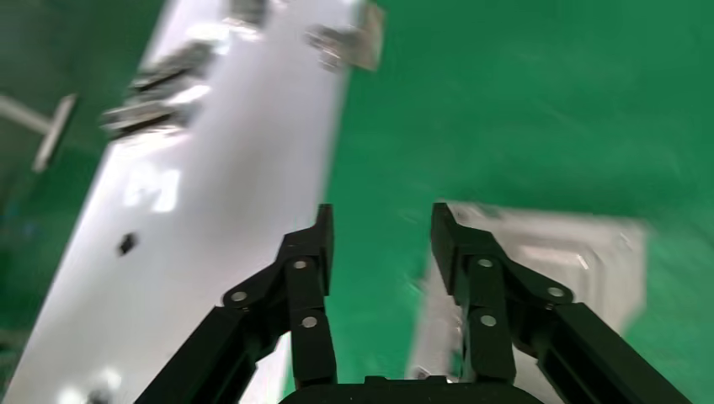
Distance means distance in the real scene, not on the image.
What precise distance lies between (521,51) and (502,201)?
0.406 feet

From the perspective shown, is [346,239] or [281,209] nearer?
[346,239]

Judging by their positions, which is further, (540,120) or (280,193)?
(280,193)

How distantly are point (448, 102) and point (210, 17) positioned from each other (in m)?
0.519

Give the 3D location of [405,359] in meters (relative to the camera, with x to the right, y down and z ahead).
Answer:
(0.028, 0.092, 0.218)

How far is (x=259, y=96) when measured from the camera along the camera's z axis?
49.9 cm

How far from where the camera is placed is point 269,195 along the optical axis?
436 millimetres

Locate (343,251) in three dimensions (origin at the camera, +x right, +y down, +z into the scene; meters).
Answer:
(-0.010, 0.031, 0.258)

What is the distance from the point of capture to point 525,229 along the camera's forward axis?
0.219m

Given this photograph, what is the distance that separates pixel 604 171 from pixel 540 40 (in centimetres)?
11.5

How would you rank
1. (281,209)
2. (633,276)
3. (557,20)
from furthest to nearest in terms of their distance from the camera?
(281,209) → (557,20) → (633,276)

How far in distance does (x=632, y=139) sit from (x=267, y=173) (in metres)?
0.358

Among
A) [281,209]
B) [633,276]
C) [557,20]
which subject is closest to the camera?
[633,276]

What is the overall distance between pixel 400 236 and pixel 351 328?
68 mm

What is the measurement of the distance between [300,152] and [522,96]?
256mm

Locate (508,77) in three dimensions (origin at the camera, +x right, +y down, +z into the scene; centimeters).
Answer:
(11.1, -9.5, 26.9)

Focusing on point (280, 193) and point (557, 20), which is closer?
point (557, 20)

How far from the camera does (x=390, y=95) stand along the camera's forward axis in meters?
0.298

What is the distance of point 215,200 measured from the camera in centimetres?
46.9

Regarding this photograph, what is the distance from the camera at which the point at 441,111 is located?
0.907 feet

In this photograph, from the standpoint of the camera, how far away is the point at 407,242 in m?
0.246

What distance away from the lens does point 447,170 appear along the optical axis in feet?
0.842

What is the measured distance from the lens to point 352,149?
290mm
